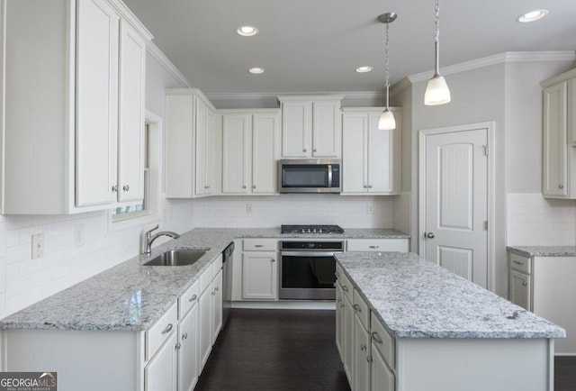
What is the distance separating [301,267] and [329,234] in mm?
513

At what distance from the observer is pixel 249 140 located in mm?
3875

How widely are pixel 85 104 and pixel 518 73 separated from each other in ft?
11.9

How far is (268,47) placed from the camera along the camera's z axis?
277 centimetres

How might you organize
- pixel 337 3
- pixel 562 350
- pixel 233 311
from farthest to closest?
pixel 233 311 > pixel 562 350 > pixel 337 3

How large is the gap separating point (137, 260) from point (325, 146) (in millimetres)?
2480

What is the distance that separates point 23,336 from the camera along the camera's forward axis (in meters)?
1.31

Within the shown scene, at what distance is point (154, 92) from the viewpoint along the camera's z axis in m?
2.86

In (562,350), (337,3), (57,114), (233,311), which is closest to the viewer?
(57,114)

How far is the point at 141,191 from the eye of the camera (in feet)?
6.38

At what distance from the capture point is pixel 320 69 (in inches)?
129

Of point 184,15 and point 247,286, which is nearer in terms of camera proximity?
point 184,15

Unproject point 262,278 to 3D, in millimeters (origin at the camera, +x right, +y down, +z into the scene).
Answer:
(-308, 999, 3615)

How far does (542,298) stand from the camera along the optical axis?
2627mm

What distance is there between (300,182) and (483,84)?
2.20 meters

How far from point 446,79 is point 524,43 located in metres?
0.70

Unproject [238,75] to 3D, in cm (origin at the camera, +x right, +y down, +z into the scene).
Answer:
(-57, -137, 345)

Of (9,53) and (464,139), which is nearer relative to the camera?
(9,53)

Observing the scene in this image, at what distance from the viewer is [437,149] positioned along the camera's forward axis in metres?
3.33

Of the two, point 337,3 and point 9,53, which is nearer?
point 9,53

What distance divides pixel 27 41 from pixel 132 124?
0.60 m

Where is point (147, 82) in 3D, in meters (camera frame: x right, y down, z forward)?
(-1.26, -1.01, 2.70)

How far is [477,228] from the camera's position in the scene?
121 inches
